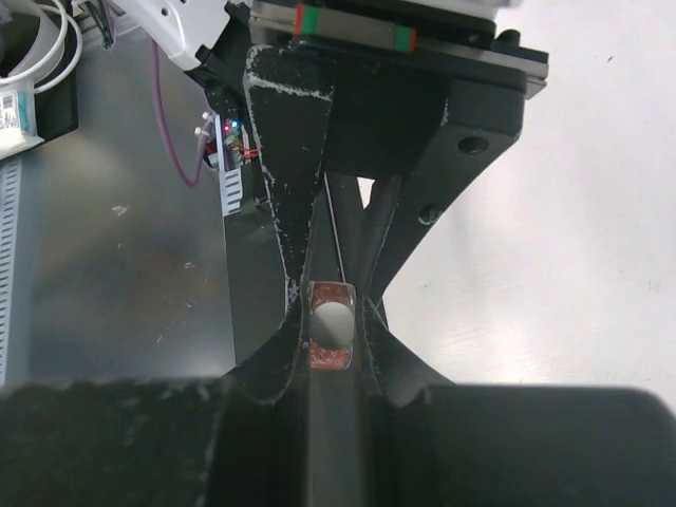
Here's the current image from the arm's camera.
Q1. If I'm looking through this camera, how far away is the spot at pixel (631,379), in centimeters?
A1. Around 33.1 centimeters

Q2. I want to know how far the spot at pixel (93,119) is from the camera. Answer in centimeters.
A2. Around 59.1 centimeters

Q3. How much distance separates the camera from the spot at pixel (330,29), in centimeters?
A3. Around 9.6 centimeters

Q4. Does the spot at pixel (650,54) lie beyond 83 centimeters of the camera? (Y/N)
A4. N

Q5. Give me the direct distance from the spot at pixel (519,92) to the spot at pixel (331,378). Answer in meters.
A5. Around 0.340 meters

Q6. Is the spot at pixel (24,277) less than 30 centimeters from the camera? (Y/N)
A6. N

